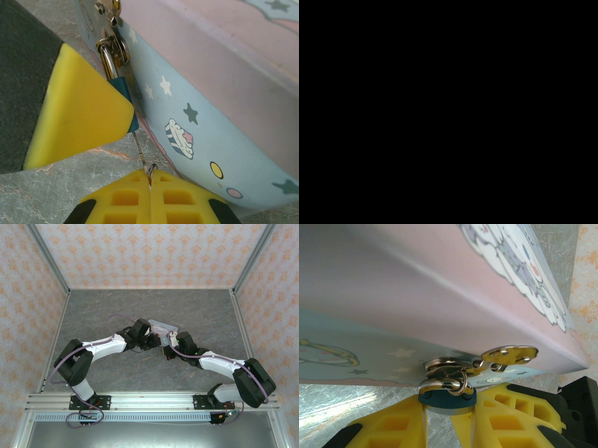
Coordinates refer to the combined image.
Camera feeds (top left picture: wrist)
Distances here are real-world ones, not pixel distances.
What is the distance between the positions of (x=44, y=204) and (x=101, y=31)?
0.195 meters

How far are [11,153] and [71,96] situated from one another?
20 mm

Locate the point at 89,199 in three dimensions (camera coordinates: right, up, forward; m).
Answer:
(-0.022, -0.032, 0.065)

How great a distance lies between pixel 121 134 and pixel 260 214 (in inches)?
4.61

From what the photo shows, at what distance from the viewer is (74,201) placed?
0.594 ft

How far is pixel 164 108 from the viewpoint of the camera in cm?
7.2

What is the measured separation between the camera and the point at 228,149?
0.051 meters

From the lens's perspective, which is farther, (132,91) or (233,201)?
(132,91)

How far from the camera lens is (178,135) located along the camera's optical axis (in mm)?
71

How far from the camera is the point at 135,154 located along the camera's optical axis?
0.172 metres

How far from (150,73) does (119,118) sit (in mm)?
21

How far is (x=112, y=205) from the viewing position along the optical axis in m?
0.061

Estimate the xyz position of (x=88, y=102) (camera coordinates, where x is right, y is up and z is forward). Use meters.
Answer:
(-0.019, 0.003, 0.056)

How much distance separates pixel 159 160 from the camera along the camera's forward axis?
16.2 cm

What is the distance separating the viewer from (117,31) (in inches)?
3.01

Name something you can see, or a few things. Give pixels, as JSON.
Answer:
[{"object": "thin pale metal key", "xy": [142, 154]}]

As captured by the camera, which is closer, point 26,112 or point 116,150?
point 26,112

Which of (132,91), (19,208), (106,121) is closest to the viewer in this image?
(106,121)
